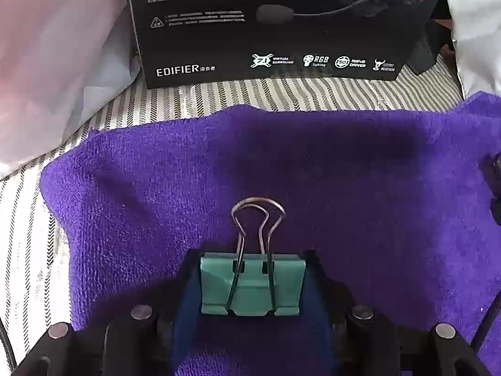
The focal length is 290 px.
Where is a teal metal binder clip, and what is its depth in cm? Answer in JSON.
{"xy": [241, 283], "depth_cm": 10.6}
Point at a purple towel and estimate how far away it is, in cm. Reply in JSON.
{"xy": [391, 195], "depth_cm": 15.1}
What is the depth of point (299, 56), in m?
0.18
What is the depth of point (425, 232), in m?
0.14
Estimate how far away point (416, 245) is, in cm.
13.8
